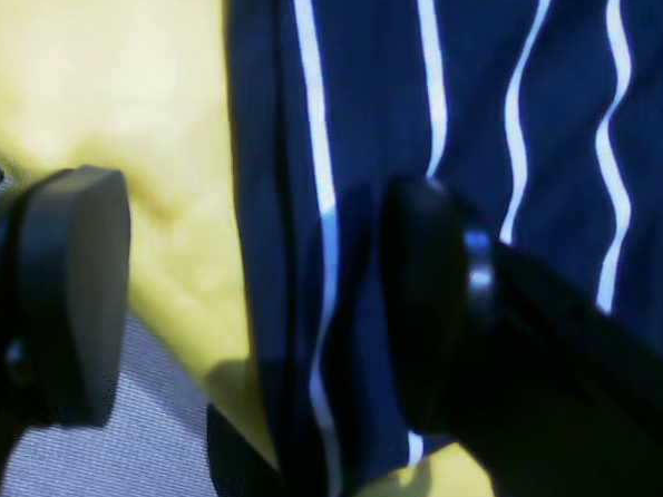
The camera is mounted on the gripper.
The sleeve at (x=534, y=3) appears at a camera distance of 0.137 m.
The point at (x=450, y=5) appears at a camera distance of 0.126 m.
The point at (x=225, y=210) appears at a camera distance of 0.107 m.
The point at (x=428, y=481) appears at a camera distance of 0.150 m.
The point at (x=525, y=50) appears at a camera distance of 0.134 m.
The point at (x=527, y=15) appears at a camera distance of 0.136 m.
